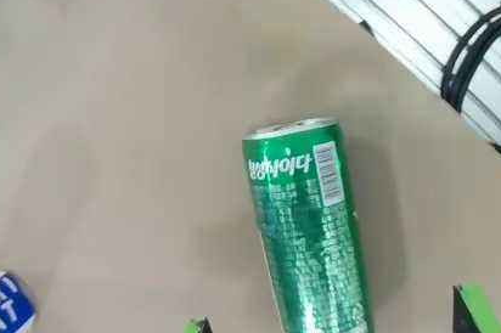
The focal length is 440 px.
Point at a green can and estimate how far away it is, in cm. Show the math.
Pixel: (297, 159)
Endpoints: (265, 255), (359, 236)
Size in the image = √((359 − 265)² + (255 − 236)²) = 96 px
Actual size ≈ 4.6 cm
Depth = focal length × actual size ÷ size in the image = 440 × 4.6 ÷ 96 = 21.1 cm
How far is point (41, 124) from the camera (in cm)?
22.9
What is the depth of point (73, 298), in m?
0.25
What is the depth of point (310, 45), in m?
0.23
